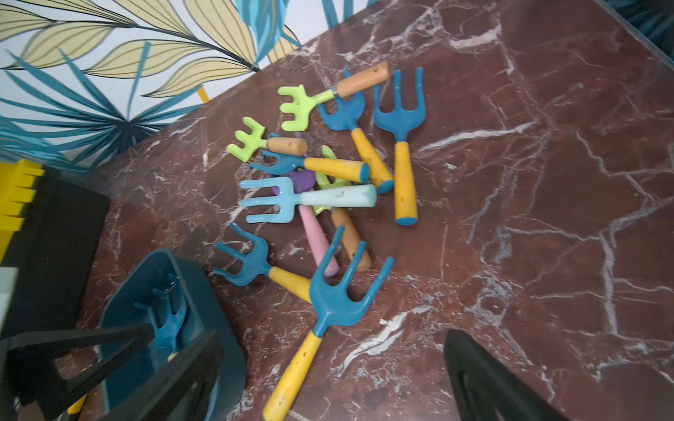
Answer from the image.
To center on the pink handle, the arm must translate left.
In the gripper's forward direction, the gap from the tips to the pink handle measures 200 mm.
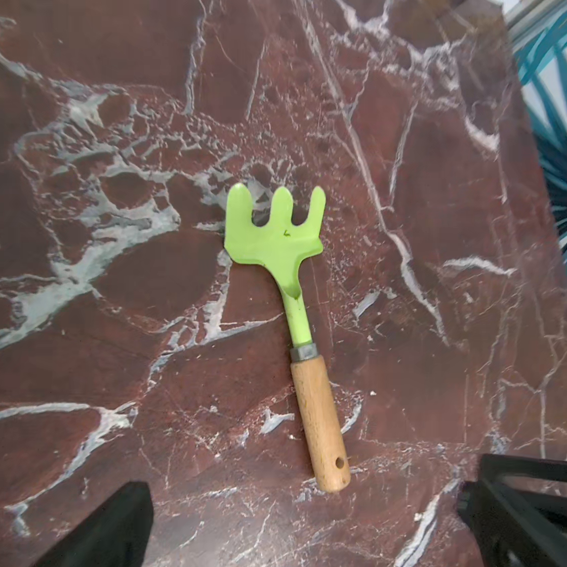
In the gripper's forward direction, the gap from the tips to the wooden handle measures 104 mm.
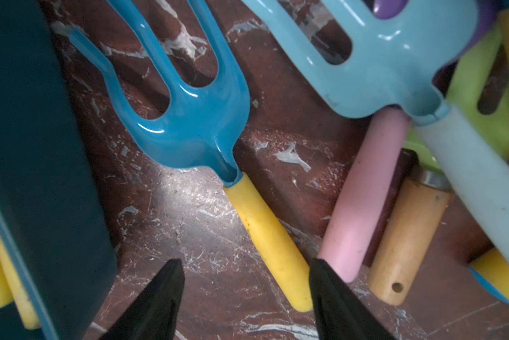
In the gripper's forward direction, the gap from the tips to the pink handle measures 34 mm.
